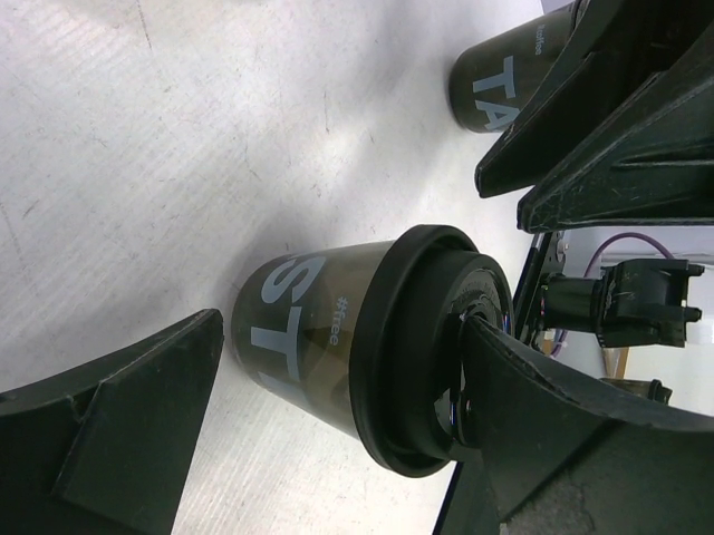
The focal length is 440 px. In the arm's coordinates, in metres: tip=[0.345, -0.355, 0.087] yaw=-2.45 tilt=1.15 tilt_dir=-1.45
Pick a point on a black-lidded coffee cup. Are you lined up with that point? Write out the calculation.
Black-lidded coffee cup: at (343, 331)
Spot straight below the gripper: (339, 322)
Error right in the image ~ -0.007 m
Error up in the image ~ -0.002 m
Image right, in the arm's axes = (cos(yaw), sin(yaw)) = (cos(-2.45), sin(-2.45)) = (-0.770, -0.638)
Image up, in the arm's axes = (-sin(yaw), cos(yaw)) = (0.638, -0.770)
Move = error right * image right + error up * image up = -0.007 * (-0.770, -0.638) + (-0.002) * (0.638, -0.770) = (0.004, 0.006) m
Goal = tip + move = (0.345, -0.355) + (0.004, 0.006) = (0.349, -0.349) m
Length of the move = sqrt(0.004**2 + 0.006**2) = 0.007 m
Lined up (within 0.02 m)? 0.007 < 0.02, so yes
